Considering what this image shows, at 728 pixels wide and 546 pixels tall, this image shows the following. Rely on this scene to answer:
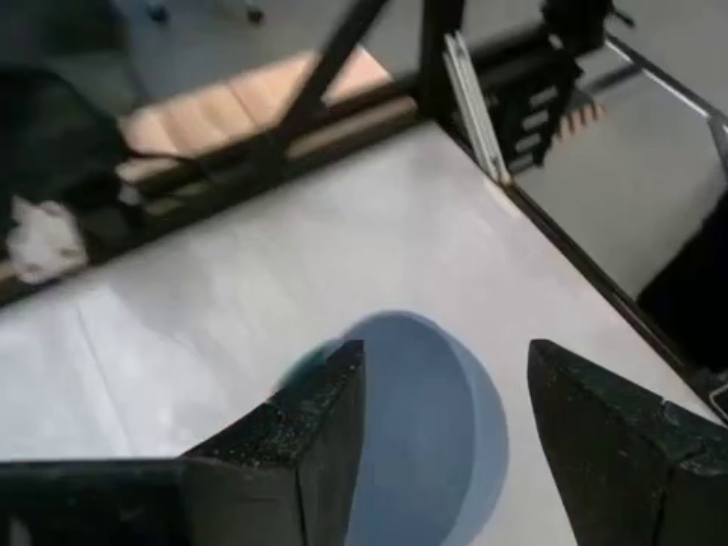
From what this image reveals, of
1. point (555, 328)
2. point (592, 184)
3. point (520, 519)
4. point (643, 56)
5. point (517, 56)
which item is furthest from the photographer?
point (643, 56)

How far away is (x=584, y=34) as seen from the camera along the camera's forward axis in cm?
60.5

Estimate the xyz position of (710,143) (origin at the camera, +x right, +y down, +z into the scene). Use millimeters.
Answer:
(1273, -478, 1698)

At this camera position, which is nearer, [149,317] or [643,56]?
[149,317]

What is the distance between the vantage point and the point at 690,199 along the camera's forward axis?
5.092 ft

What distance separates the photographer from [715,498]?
0.049 meters

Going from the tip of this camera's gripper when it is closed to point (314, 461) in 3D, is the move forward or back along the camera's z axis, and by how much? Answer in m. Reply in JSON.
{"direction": "back", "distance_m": 0.043}

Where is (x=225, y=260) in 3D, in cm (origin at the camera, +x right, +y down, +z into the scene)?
(-13.4, -1.2, 48.9)

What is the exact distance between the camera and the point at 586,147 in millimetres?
1686

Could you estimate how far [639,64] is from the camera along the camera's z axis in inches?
77.71

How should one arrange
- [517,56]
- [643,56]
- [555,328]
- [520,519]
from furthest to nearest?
[643,56] → [517,56] → [555,328] → [520,519]

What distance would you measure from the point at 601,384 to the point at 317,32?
2.186 metres

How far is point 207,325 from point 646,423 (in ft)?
1.399

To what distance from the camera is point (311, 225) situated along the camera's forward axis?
1.684 ft

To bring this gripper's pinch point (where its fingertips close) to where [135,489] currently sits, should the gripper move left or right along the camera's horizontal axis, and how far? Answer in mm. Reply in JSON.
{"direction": "left", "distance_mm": 35}

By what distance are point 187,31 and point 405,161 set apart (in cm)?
184.7

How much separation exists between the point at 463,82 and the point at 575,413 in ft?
1.508

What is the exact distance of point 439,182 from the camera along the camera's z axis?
21.41 inches

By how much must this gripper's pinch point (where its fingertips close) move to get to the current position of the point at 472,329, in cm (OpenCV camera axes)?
(8.2, 3.2, 33.9)

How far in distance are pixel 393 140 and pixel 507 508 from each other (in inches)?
15.97

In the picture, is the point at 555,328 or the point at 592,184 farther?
the point at 592,184

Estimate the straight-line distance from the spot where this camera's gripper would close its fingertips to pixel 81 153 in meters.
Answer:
0.353

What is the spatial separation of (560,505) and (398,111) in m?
0.439

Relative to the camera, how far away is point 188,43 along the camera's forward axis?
77.83 inches

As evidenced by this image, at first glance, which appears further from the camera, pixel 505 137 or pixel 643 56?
pixel 643 56

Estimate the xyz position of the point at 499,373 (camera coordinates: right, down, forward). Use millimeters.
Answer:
(120, 89, 423)

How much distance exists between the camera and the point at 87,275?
479 millimetres
